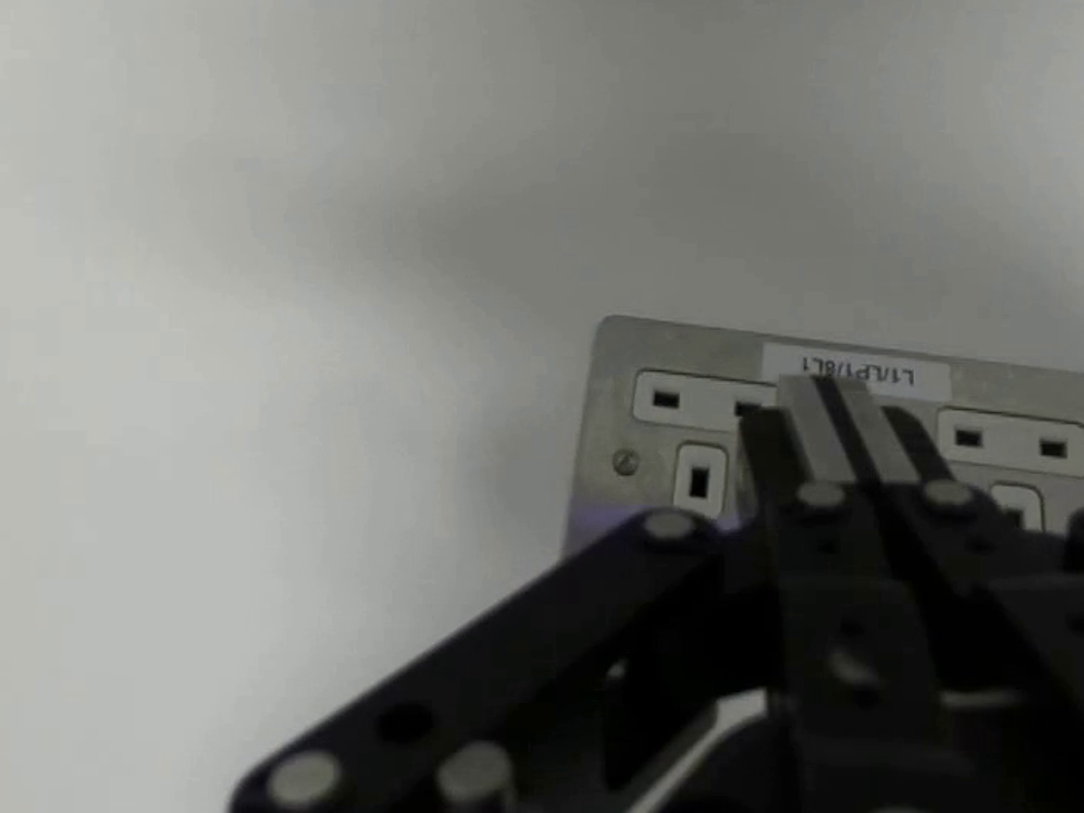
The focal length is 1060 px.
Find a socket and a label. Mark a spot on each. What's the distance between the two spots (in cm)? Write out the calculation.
Socket: pixel (682, 375), depth ≈ 28.9 cm
Label: pixel (909, 378), depth ≈ 28.9 cm
Difference in the image plane ≈ 6.2 cm
Depth difference = 28.9 - 28.9 = 0.0 cm
Straight-line distance = √(difference in the image plane² + depth difference²) = √(6.2² + 0.0²) = 6.2 cm
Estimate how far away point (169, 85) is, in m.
0.337
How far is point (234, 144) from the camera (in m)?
0.327
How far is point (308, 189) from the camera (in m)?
0.319
